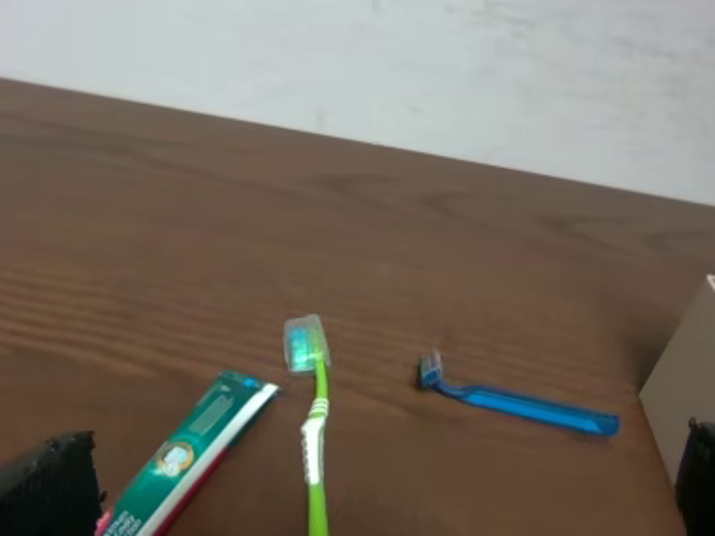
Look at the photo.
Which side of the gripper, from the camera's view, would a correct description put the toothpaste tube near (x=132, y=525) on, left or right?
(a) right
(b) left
(b)
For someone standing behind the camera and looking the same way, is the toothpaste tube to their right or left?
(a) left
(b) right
(a)
